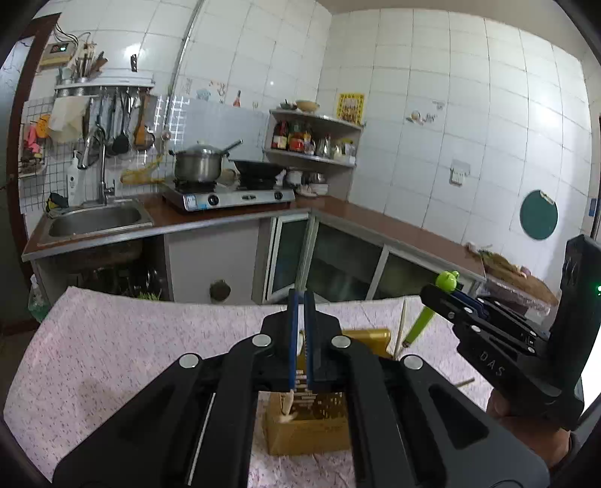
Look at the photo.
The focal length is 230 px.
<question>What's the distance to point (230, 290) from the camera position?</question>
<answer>approx. 126 cm</answer>
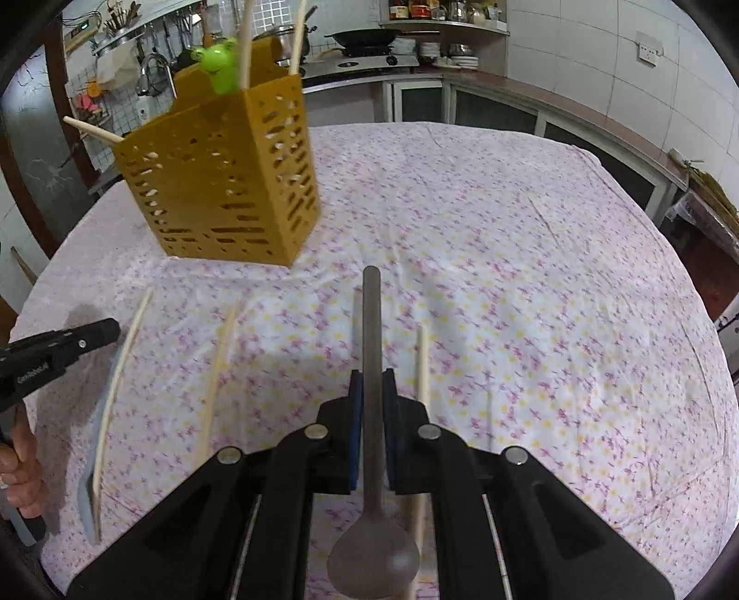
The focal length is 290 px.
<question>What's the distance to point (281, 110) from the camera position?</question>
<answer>approx. 14 cm</answer>
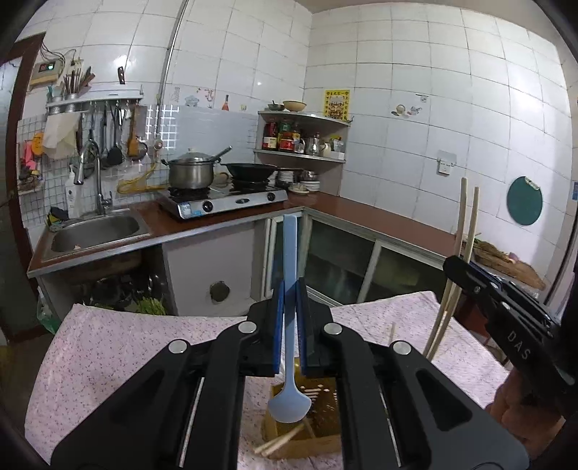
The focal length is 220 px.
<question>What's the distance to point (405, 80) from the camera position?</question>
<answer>approx. 125 cm</answer>
